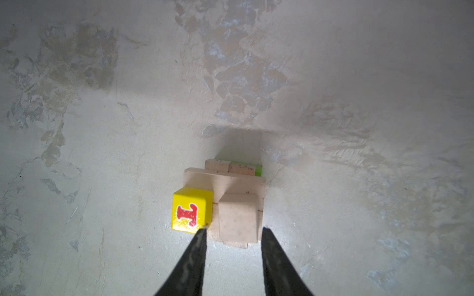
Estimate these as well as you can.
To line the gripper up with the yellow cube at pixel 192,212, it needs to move 3.2 cm left.
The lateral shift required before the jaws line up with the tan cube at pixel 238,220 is 0.5 cm right.
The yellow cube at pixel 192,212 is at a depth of 13.4 cm.
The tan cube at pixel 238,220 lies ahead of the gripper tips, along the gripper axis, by 2.9 cm.
